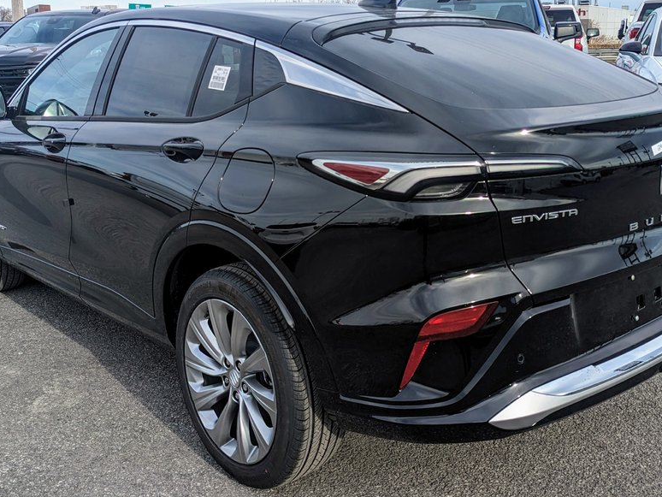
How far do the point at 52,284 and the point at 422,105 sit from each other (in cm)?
254

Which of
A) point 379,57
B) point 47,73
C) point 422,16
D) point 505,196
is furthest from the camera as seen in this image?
point 47,73

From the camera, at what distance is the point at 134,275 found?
3.38 m

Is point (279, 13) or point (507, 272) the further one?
point (279, 13)

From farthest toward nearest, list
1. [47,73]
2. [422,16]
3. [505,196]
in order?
[47,73] > [422,16] > [505,196]

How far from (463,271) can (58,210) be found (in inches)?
92.5

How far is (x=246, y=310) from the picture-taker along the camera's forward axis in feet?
8.88

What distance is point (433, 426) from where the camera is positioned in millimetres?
2410

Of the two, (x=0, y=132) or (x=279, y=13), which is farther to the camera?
(x=0, y=132)

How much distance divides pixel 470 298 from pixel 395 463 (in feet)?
3.40

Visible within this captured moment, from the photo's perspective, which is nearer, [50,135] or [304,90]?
[304,90]

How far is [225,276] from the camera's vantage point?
110 inches

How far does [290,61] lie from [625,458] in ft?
6.29

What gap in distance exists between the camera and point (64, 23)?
12.4m

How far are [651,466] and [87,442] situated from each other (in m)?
2.19

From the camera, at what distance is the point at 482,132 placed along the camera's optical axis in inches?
93.1

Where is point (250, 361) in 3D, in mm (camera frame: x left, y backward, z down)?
(282, -2804, 393)

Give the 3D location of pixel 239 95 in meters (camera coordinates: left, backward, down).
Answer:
(0.33, -2.92, -0.56)

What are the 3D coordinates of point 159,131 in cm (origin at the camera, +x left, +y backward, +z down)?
(68, -318, -47)

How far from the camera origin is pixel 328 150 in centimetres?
247

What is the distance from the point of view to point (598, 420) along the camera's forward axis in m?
3.29

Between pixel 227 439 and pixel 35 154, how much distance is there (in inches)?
76.1

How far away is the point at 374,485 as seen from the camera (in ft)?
9.60
